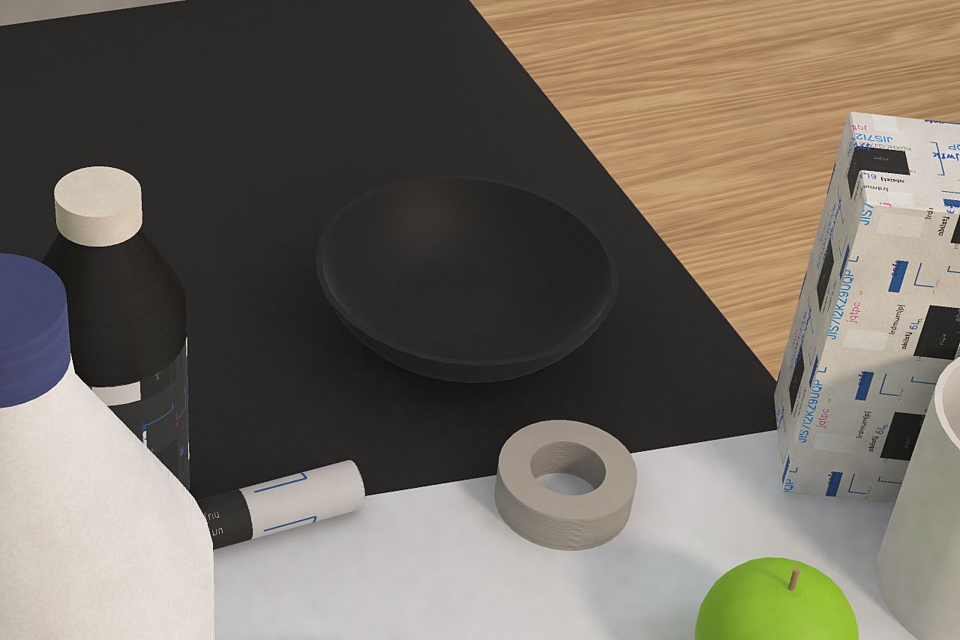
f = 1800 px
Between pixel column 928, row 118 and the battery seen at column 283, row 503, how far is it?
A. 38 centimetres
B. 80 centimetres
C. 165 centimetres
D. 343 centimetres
C
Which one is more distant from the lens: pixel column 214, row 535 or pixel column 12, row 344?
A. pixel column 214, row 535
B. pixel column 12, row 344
A
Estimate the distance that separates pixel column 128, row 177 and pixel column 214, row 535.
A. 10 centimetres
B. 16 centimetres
B
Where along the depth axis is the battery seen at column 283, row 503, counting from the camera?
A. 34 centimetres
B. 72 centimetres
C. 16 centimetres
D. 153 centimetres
B
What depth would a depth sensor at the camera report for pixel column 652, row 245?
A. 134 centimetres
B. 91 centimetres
B
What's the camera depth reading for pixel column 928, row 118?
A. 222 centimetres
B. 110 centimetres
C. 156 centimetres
A
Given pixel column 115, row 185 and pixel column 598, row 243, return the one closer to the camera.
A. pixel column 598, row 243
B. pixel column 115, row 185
B
